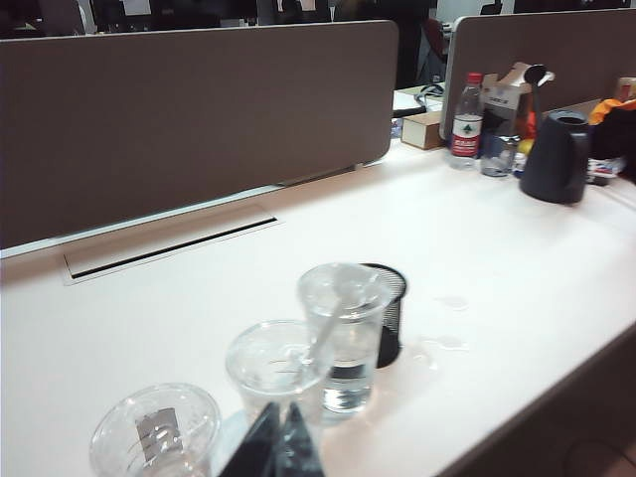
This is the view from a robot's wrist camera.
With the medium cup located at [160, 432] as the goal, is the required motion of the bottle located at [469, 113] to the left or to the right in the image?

Left

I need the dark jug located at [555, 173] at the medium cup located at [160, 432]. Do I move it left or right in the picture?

Left

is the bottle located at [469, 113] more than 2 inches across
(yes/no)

Yes

